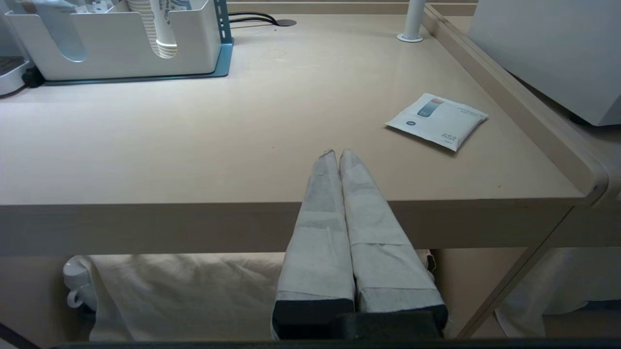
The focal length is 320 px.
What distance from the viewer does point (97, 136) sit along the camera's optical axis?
42.1cm

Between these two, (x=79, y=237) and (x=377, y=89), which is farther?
(x=377, y=89)

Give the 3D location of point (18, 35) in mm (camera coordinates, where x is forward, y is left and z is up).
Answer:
(483, 442, 220)

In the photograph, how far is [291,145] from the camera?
40.5 cm

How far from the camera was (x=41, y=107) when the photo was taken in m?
0.474

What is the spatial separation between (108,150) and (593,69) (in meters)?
0.629

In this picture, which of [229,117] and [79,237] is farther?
[229,117]

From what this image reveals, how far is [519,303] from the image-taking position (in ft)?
2.338

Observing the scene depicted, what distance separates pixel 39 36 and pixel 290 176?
462 mm

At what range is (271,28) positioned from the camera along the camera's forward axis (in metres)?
0.749

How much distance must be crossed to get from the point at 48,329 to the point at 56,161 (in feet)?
1.503

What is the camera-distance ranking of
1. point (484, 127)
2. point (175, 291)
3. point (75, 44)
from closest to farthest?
point (484, 127), point (75, 44), point (175, 291)

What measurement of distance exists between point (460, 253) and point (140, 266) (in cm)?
63.4

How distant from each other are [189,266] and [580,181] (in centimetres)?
64.4

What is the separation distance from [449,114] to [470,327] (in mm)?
417

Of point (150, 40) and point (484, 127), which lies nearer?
point (484, 127)

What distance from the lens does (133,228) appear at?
358 mm

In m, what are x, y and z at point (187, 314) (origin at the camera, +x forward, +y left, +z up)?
(0.685, 0.267, -0.288)

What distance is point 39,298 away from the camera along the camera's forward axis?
605 millimetres

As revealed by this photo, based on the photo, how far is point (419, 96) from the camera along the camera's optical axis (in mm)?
504

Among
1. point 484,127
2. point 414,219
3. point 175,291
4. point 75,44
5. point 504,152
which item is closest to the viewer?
point 414,219

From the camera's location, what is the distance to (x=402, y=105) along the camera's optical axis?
48.2cm

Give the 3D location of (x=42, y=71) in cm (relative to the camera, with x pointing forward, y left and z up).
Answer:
(51.7, 43.7, 17.9)
